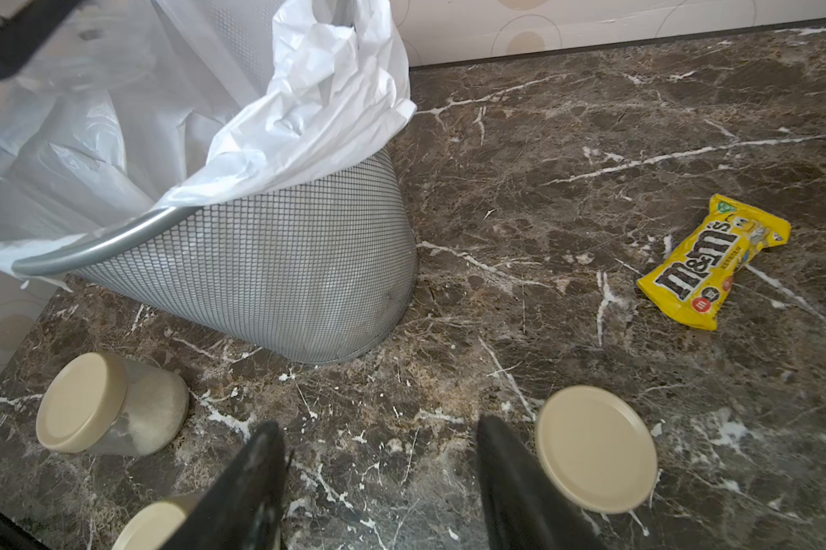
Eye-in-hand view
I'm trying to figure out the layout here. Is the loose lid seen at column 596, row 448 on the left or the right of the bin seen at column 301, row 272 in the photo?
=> Right
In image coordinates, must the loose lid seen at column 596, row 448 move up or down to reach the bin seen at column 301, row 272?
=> Up
